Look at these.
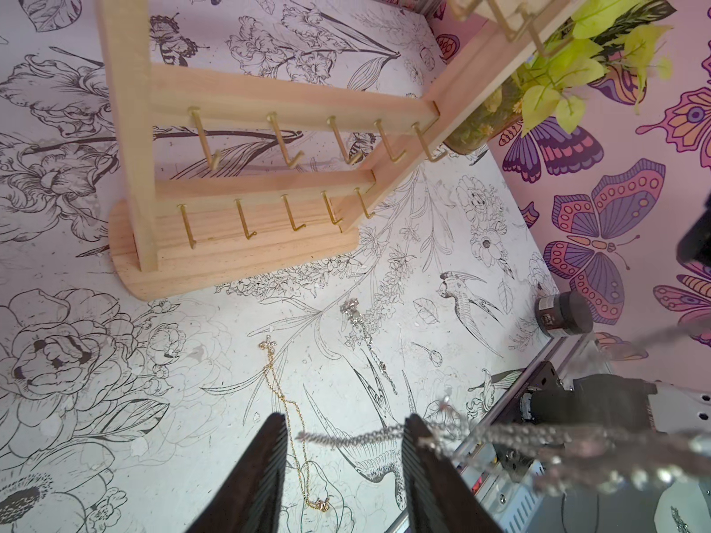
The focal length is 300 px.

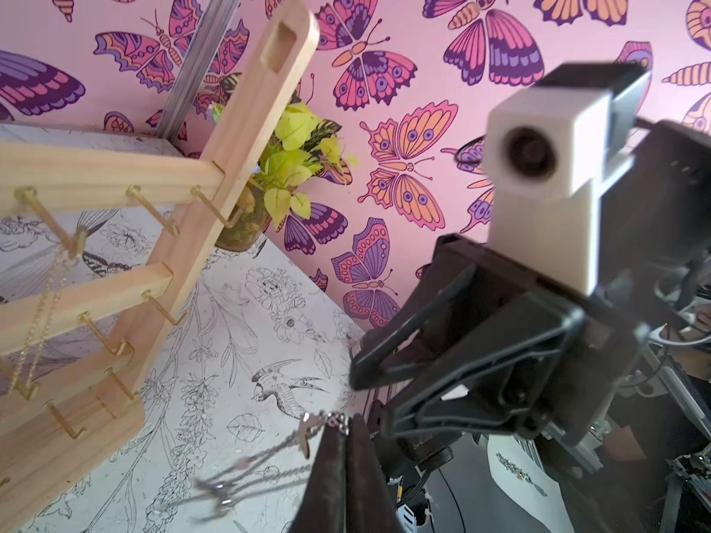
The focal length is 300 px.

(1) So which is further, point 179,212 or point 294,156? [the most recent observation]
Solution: point 294,156
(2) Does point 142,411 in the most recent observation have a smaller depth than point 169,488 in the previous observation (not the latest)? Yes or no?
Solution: no
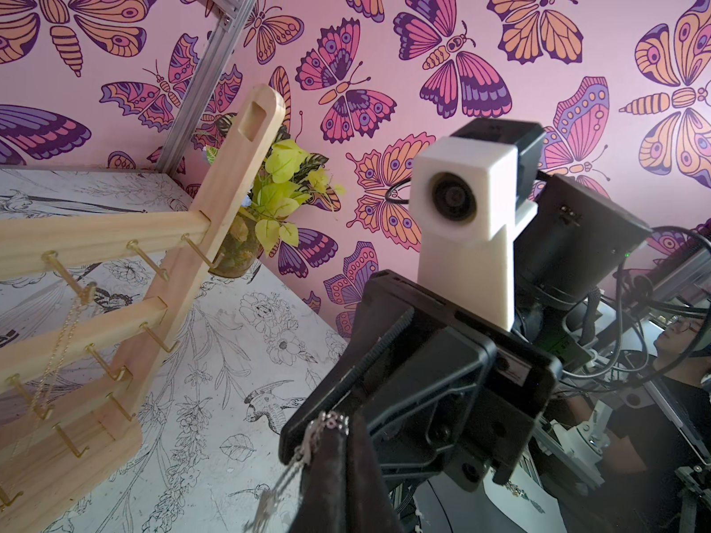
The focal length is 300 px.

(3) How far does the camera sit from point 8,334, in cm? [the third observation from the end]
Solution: 20.4 centimeters
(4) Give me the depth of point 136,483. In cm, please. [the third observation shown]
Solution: 30.5 centimeters
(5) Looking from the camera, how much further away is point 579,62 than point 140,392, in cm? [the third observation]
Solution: 26.3 centimeters
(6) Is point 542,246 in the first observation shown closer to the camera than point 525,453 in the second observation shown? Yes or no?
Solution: yes
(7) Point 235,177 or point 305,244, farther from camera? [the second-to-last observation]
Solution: point 305,244
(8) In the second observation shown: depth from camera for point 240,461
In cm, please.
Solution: 34.6 centimeters
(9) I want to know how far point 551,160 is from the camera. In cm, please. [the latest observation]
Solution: 59.4 centimeters
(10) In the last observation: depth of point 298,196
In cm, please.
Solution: 61.0 centimeters
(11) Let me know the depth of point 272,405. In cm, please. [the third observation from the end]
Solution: 28.2 centimeters
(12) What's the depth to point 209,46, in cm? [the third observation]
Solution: 66.1 centimeters
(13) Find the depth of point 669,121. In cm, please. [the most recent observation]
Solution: 54.1 centimeters
